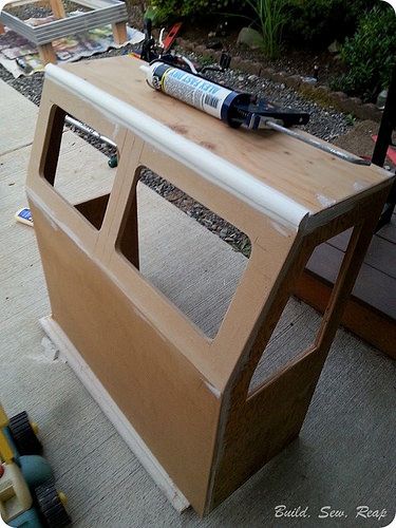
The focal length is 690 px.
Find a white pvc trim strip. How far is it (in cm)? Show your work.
Pixel: (185, 151)
Edge pixels: (45, 69), (301, 219)
Span in the image = √((301 − 45)² + (219 − 69)²) = 297 px
Physical span ≈ 50.0 cm
Depth = focal length × physical span / span in the image = 690 × 50.0 / 297 = 116.2 cm
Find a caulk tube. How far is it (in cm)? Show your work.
Pixel: (196, 92)
Edge pixels: (140, 67), (243, 115)
Span in the image = √((243 − 140)² + (115 − 67)²) = 114 px
Physical span ≈ 20.7 cm
Depth = focal length × physical span / span in the image = 690 × 20.7 / 114 = 125.3 cm
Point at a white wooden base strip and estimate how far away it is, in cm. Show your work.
Pixel: (114, 413)
Edge pixels: (42, 318), (184, 508)
Span in the image = √((184 − 42)² + (508 − 318)²) = 237 px
Physical span ≈ 55.9 cm
Depth = focal length × physical span / span in the image = 690 × 55.9 / 237 = 162.7 cm
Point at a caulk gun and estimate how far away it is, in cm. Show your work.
Pixel: (233, 105)
Edge pixels: (140, 67), (369, 162)
Span in the image = √((369 − 140)² + (162 − 67)²) = 248 px
Physical span ≈ 44.5 cm
Depth = focal length × physical span / span in the image = 690 × 44.5 / 248 = 123.8 cm
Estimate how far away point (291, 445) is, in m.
1.60
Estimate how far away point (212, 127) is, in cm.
124.8
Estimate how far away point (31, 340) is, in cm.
182.9
